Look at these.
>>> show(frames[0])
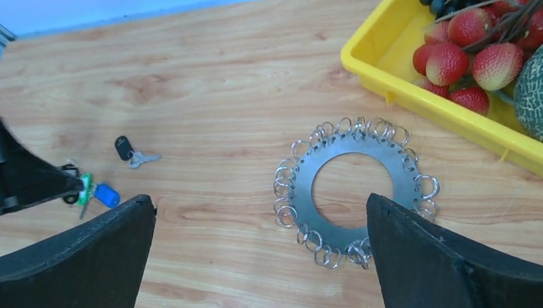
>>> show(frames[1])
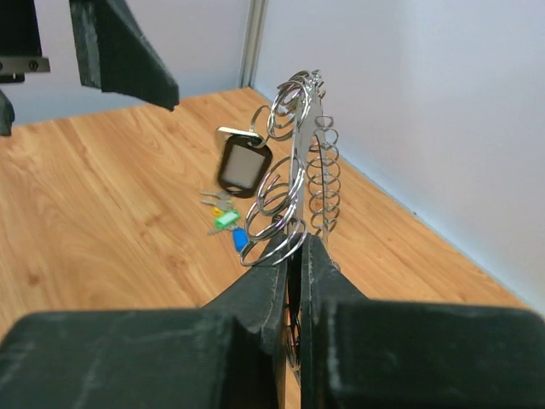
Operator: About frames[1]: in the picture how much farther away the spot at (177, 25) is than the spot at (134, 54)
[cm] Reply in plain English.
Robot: I'd say 58.1 centimetres.
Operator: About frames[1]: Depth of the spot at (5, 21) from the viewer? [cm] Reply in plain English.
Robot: It's 20.6 centimetres away.
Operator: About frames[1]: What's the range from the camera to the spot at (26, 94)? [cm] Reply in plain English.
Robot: 68.7 centimetres, roughly.
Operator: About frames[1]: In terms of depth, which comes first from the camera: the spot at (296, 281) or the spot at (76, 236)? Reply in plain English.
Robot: The spot at (296, 281) sits closer.
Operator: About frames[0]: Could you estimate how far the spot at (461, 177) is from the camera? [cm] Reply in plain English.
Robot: It's roughly 36.0 centimetres from the lens.
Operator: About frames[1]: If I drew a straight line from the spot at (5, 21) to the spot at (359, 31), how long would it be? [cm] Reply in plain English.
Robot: Estimated: 63.1 centimetres.
